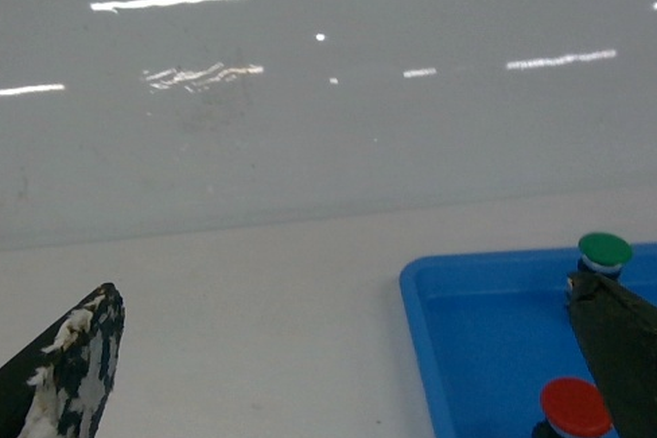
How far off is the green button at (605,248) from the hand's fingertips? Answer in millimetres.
It measures 395 mm.

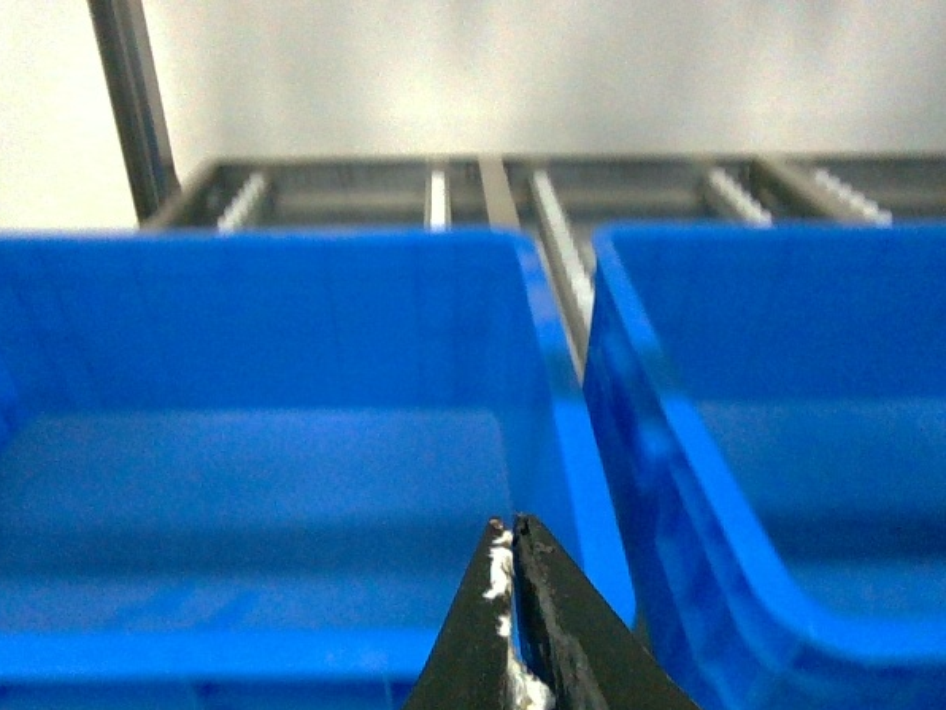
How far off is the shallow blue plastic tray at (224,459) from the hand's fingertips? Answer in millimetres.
It measures 430 mm.

